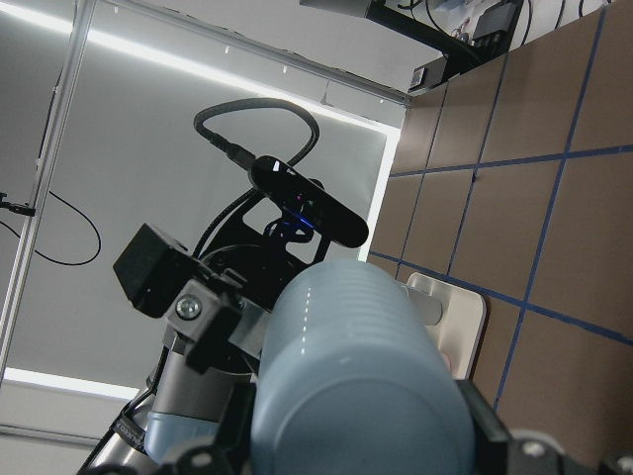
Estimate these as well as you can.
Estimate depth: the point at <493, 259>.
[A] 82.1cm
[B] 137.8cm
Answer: [A] 82.1cm
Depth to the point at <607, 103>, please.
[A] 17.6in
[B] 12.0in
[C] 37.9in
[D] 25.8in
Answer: [D] 25.8in
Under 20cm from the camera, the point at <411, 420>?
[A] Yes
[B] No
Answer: [A] Yes
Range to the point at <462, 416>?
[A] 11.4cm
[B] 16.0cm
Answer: [A] 11.4cm
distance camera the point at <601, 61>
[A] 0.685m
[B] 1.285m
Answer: [A] 0.685m
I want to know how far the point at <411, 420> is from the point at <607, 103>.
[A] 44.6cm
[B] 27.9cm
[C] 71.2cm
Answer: [C] 71.2cm
